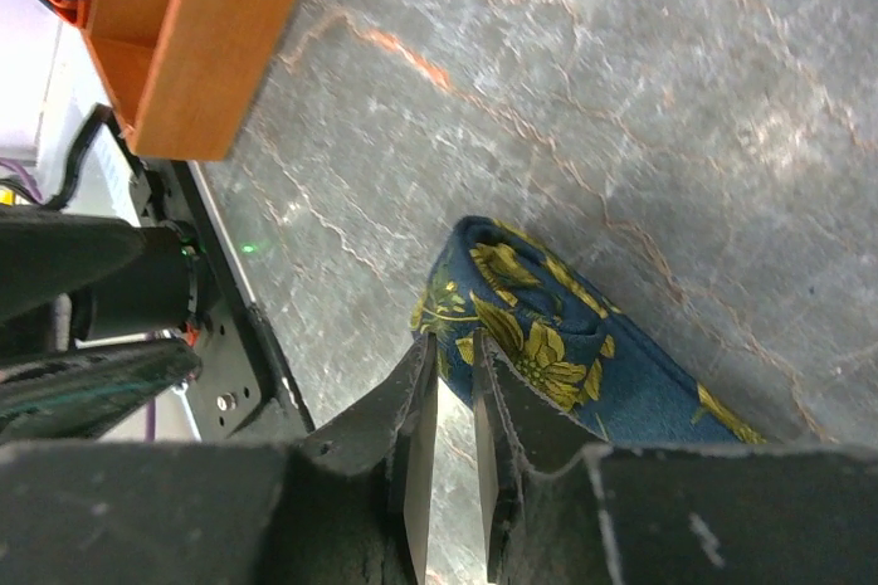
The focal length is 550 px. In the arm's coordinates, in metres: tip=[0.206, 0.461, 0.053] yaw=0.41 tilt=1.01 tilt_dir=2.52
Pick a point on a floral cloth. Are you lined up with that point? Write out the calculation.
Floral cloth: at (505, 288)
Spot straight below the gripper: (461, 344)
Error right in the picture ≈ 0.008 m
Error up in the picture ≈ 0.016 m
Picture right, in the arm's axes = (cos(yaw), sin(yaw)) = (cos(0.41), sin(0.41)) = (0.917, 0.399)
Picture up, in the arm's axes = (-sin(yaw), cos(yaw)) = (-0.399, 0.917)
Move = error right × picture right + error up × picture up = 0.008 × (0.917, 0.399) + 0.016 × (-0.399, 0.917) = (0.001, 0.018) m
Target = tip + move = (0.206, 0.461) + (0.001, 0.018) = (0.207, 0.479) m
Length of the move = √(0.001² + 0.018²) = 0.018 m
Lined up (within 0.02 m)? 0.018 < 0.02, so yes
